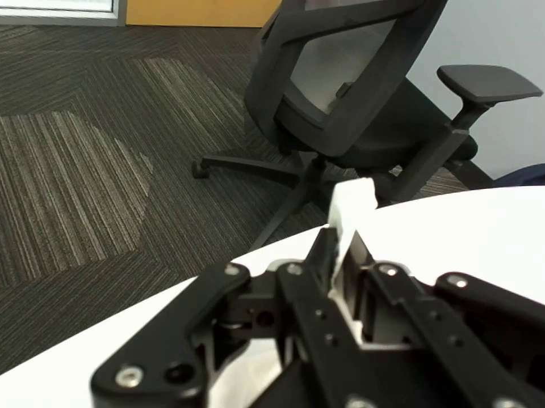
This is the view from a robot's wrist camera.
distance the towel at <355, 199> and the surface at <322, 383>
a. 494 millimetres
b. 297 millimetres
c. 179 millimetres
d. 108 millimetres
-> d. 108 millimetres
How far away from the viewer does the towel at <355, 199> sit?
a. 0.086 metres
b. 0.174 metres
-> b. 0.174 metres
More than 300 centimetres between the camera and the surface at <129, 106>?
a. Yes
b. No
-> b. No
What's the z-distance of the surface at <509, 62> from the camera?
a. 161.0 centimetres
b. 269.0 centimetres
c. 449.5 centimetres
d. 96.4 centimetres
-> a. 161.0 centimetres
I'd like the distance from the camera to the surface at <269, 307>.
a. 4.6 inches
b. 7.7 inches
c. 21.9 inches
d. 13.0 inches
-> a. 4.6 inches
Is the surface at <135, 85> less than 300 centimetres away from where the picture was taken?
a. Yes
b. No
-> a. Yes
